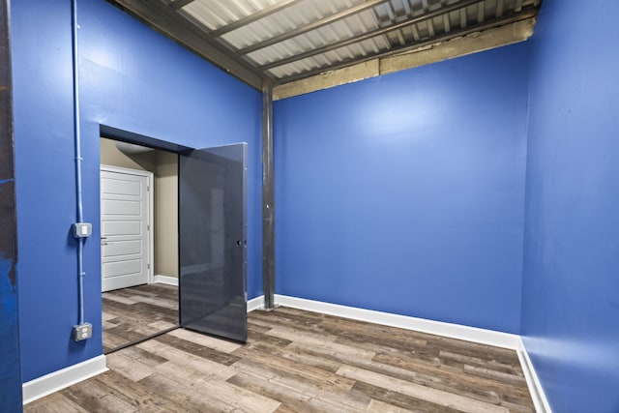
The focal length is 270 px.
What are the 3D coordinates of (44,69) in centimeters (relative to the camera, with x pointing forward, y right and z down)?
(195, -194, -101)

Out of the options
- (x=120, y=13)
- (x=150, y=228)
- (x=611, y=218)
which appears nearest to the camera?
(x=611, y=218)

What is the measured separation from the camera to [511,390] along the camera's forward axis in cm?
203

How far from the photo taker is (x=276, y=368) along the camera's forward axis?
2.30 metres

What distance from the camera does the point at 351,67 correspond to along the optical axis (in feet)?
11.4

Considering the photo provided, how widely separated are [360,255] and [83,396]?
2837 millimetres

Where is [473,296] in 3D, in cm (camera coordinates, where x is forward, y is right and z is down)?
(282, 174, 95)

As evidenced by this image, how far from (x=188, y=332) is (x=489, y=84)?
4259 mm

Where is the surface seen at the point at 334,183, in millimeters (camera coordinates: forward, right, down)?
(3602, 334, -314)

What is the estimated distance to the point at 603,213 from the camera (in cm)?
112

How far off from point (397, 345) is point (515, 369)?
0.98 meters

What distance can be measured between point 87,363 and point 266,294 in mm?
2031

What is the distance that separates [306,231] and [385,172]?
1.36 m

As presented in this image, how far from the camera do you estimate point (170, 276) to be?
5426 millimetres

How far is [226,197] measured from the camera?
9.46 feet

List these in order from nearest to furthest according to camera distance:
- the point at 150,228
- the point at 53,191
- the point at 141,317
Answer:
the point at 53,191
the point at 141,317
the point at 150,228

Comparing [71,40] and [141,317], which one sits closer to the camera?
[71,40]

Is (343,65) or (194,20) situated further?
(343,65)

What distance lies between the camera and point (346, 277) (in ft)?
11.5

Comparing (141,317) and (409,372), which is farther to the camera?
(141,317)

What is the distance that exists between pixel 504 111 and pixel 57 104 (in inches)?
156

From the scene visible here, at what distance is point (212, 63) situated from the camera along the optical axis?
323 centimetres

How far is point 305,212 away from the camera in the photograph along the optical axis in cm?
382
